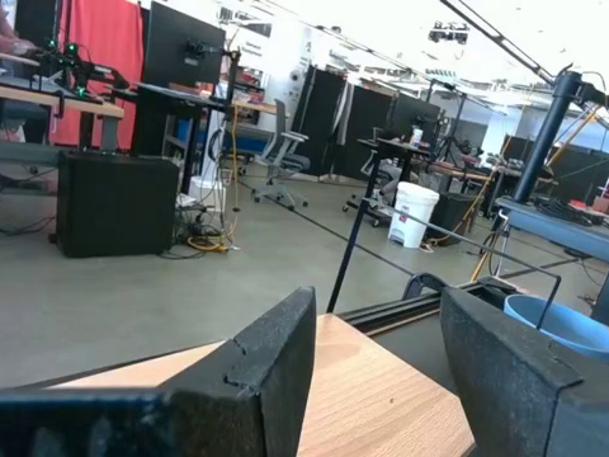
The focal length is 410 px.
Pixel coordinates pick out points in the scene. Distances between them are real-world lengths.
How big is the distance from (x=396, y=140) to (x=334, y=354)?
14.182ft

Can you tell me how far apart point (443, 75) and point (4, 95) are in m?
4.979

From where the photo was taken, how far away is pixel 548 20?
4.717 meters

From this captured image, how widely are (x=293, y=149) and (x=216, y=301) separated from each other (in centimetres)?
320.4

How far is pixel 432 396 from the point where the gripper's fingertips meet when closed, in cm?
28.1

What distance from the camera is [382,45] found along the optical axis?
5687mm

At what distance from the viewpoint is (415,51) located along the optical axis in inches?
220.09

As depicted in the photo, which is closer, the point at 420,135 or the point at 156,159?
the point at 156,159

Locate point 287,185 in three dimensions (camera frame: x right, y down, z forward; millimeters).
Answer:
(-208, -552, 5404)

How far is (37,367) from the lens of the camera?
1.555m

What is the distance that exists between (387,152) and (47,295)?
3458mm

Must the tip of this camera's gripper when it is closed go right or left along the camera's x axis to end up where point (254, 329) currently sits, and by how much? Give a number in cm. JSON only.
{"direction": "left", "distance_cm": 3.0}

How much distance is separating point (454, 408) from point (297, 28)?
5.877 meters

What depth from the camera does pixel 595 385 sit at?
54 millimetres

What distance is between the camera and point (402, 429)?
29.7cm

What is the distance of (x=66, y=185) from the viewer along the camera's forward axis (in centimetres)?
228.0

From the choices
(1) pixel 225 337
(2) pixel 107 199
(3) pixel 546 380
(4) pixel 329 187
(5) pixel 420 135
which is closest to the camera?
(3) pixel 546 380

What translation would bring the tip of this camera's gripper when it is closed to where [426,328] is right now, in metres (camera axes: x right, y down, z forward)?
(0.156, 0.123, 0.468)

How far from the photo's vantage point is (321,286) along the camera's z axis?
2.770 m

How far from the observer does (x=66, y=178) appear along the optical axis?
89.37 inches

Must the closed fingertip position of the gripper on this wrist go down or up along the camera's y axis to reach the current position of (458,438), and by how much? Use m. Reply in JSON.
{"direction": "down", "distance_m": 0.139}

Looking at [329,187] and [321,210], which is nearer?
[321,210]

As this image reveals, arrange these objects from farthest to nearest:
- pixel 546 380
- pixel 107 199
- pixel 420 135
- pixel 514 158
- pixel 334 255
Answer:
pixel 514 158 → pixel 420 135 → pixel 334 255 → pixel 107 199 → pixel 546 380

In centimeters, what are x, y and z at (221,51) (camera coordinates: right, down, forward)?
(-59.9, -129.4, 307.2)

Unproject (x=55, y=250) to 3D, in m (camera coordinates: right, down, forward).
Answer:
(-1.409, 0.127, 2.458)

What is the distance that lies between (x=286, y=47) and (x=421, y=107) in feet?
6.976
